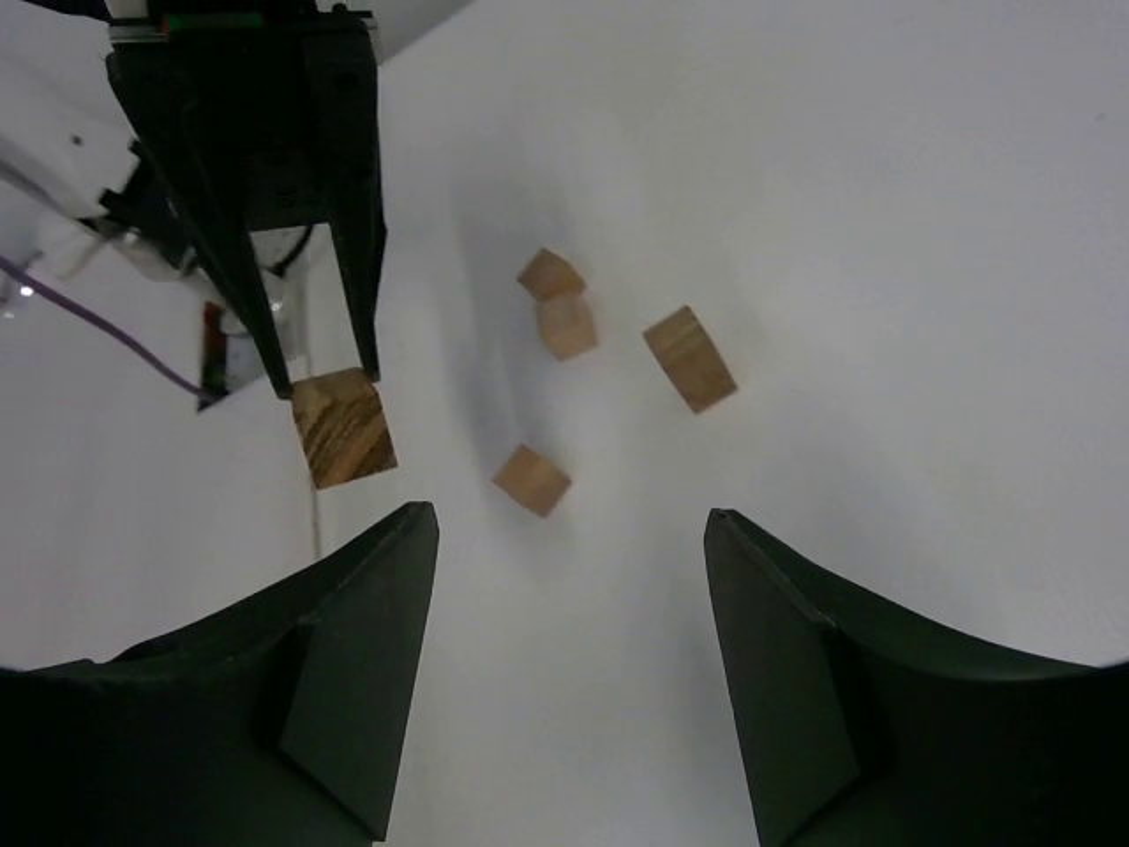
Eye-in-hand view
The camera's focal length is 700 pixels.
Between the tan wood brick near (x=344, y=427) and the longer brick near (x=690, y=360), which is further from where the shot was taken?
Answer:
That would be the longer brick.
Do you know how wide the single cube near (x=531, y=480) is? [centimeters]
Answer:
About 3.9 centimeters.
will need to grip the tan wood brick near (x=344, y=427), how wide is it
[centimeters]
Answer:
It measures about 2.9 centimeters.
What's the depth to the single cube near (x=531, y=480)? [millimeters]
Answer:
The depth is 411 millimeters.
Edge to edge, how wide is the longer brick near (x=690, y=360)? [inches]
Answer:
That'd be about 1.1 inches.
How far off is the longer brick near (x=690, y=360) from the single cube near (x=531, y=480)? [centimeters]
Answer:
I get 11.7 centimeters.
